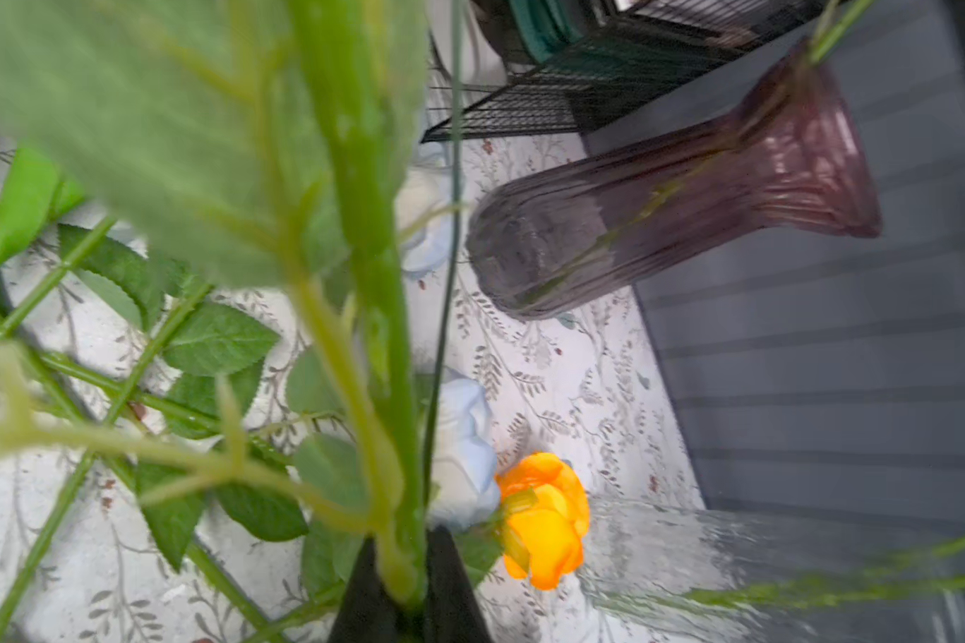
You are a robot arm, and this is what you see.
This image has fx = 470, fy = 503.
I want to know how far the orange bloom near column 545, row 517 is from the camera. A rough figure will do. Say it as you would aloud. Twenty-seven centimetres
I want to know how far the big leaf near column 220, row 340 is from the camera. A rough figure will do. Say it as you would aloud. Twenty-two centimetres
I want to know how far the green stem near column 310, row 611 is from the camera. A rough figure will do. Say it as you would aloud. Twenty-two centimetres
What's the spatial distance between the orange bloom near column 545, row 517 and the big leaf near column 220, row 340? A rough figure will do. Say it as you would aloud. Twenty centimetres
